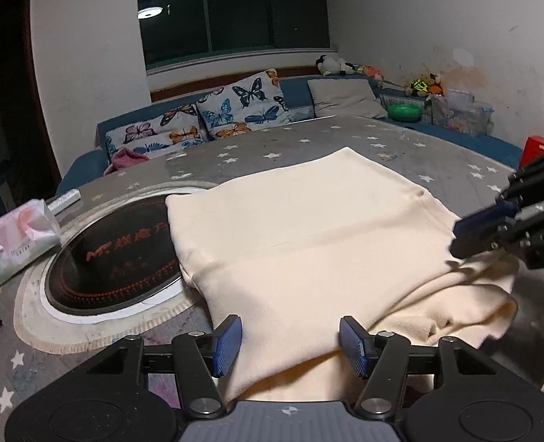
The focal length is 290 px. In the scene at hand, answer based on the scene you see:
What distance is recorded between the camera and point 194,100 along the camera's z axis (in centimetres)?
180.8

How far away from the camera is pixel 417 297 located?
171mm

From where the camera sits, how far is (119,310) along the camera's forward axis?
21.9cm

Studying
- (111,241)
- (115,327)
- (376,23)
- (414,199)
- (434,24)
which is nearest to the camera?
(115,327)

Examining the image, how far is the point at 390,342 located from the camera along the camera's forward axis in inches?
3.55

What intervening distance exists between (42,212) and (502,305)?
0.491m

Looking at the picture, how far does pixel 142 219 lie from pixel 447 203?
381 mm

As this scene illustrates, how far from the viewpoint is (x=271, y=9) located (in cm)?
245.8

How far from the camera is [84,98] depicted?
1553mm

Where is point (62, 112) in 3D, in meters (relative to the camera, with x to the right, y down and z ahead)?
(-1.420, -0.767, 1.510)

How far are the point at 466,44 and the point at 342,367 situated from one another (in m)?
2.455

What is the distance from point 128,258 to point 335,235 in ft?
0.701

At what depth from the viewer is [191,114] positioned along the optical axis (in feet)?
5.812

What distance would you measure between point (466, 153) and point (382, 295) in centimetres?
45.1

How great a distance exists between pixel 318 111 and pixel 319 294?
219.2 cm

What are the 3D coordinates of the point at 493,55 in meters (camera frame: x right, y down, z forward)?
(1.529, -1.247, 1.378)

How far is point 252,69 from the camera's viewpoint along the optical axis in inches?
95.83

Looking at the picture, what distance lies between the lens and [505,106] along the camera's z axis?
57.75 inches

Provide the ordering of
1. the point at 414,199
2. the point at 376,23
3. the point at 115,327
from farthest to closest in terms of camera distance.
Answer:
the point at 376,23 > the point at 414,199 > the point at 115,327

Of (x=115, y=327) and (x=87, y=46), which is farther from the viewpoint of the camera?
(x=87, y=46)

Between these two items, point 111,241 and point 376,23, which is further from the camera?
point 376,23

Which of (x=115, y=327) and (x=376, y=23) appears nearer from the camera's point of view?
(x=115, y=327)

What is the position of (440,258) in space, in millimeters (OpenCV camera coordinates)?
(130, 27, 198)
